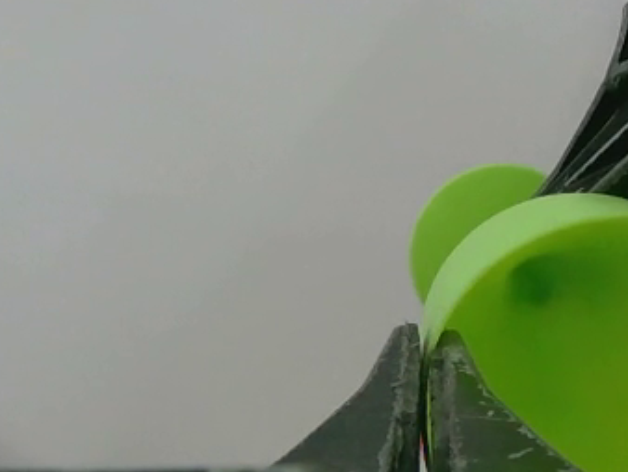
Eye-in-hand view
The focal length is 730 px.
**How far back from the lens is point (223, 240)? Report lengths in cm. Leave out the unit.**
63.7

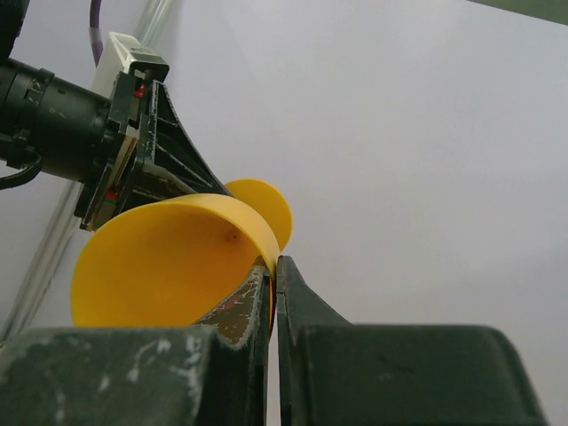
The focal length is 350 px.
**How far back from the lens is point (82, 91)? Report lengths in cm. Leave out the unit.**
20.1

